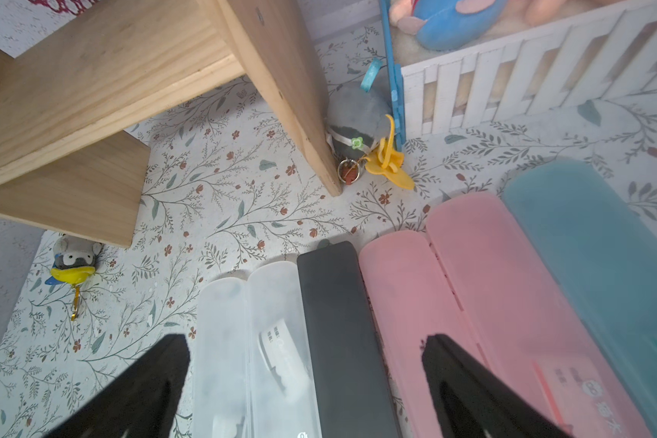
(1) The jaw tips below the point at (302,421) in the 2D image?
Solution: Nope.
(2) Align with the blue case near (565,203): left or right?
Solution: right
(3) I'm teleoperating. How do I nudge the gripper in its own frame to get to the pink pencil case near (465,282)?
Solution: 15.5 cm to the right, 8.8 cm down, 13.1 cm forward.
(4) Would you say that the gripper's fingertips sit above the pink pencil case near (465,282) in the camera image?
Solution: Nope.
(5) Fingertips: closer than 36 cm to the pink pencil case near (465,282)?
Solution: Yep.
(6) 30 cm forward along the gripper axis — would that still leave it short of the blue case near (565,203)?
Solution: Nope.
